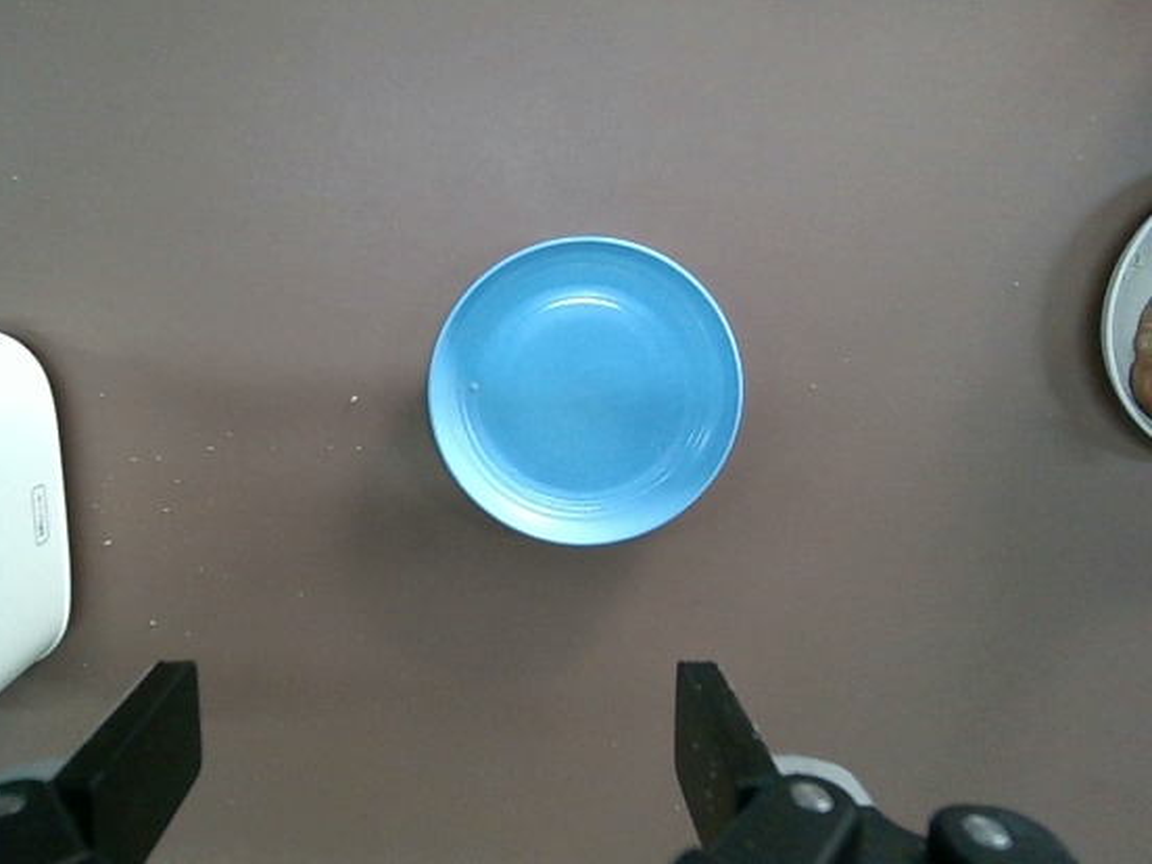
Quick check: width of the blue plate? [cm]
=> Around 19.7 cm, I'd say.
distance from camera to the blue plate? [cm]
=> Maybe 52.7 cm.
